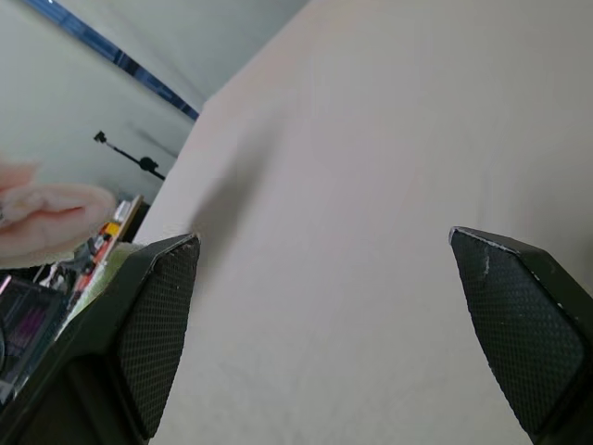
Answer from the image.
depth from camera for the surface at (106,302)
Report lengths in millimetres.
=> 62 mm
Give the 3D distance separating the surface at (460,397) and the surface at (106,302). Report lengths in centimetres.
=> 10.4 cm
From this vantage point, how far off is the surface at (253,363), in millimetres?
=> 206 mm
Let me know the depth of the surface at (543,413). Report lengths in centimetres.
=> 6.4 cm
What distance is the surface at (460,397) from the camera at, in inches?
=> 4.3 in
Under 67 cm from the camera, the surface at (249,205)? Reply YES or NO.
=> YES
